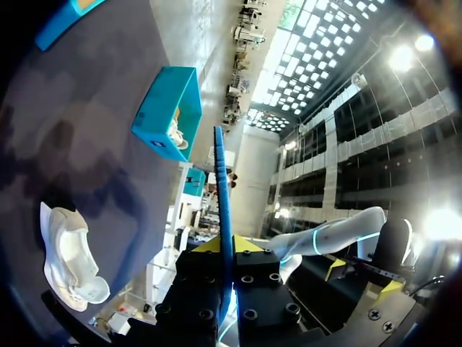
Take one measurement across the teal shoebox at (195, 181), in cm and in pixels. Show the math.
Physical size: about 28.4 cm
Edge pixels: (192, 194), (198, 169)
Size in the image = sqrt((198 - 192)^2 + (194 - 169)^2) = 26 px
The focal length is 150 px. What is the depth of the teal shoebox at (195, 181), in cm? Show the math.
Distance from the camera = focal length * physical size / size in the image = 150 * 28.4 / 26 = 163.8 cm
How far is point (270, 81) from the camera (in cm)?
661.2
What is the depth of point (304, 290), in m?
4.00
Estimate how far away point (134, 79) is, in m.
0.32
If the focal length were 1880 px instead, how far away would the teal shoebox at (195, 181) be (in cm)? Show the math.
Distance from the camera = focal length * physical size / size in the image = 1880 * 28.4 / 26 = 2053.5 cm
